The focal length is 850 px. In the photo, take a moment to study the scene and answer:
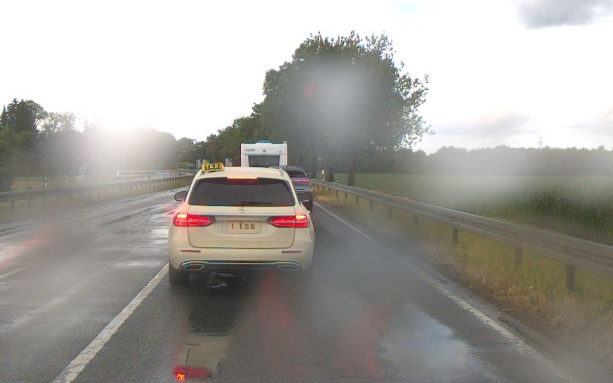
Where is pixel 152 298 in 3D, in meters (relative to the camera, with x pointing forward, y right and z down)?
(9.83, -1.78, 1.18)

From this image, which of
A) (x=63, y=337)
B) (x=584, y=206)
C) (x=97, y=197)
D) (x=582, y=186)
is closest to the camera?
(x=63, y=337)

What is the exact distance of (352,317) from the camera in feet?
28.3

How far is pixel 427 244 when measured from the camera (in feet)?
51.9

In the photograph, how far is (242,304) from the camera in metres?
10.4

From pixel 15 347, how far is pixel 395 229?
41.6ft

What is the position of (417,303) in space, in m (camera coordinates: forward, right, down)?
(9.61, 1.25, 1.19)

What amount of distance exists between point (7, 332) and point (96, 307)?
4.75ft

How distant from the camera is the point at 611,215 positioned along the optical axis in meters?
27.5

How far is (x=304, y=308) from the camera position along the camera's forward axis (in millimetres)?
9743

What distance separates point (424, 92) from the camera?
61647 mm

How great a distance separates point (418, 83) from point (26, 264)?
50.2m

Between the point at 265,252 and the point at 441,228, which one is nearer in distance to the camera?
the point at 265,252

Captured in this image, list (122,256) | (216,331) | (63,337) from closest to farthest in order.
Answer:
(63,337) → (216,331) → (122,256)

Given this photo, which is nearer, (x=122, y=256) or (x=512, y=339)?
(x=512, y=339)

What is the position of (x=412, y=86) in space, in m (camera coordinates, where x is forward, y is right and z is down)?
(61.06, 7.64, -7.19)

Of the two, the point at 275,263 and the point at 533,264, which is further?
the point at 533,264

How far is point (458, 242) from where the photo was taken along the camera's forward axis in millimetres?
15839

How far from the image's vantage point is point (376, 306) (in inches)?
382

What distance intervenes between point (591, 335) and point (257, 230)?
13.0 ft

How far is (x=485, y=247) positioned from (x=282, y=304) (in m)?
6.69

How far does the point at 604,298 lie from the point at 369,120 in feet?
177

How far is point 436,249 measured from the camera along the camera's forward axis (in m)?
14.7
